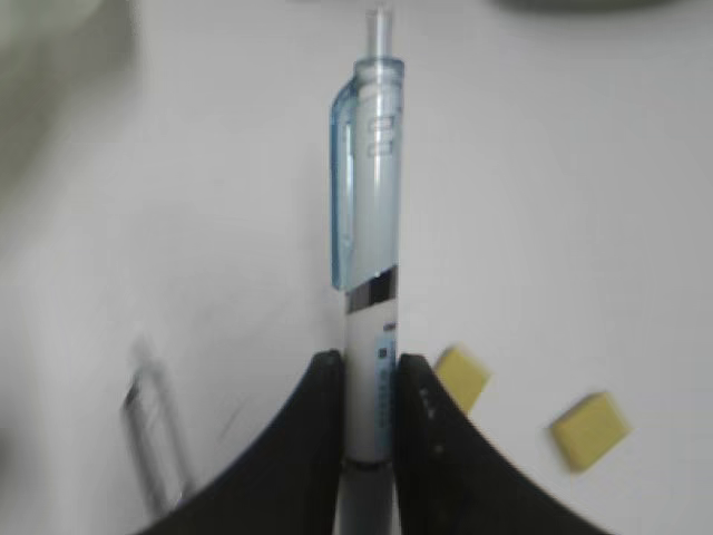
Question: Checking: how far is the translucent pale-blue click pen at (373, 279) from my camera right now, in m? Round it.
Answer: 0.12 metres

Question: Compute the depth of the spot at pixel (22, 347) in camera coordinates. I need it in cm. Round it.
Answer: 20 centimetres

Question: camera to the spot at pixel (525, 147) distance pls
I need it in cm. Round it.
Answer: 28 centimetres

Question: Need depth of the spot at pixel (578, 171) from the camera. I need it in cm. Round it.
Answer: 29 centimetres

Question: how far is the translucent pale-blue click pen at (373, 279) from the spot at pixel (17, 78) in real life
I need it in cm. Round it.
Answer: 19 centimetres

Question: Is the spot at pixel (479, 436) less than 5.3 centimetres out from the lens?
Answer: no

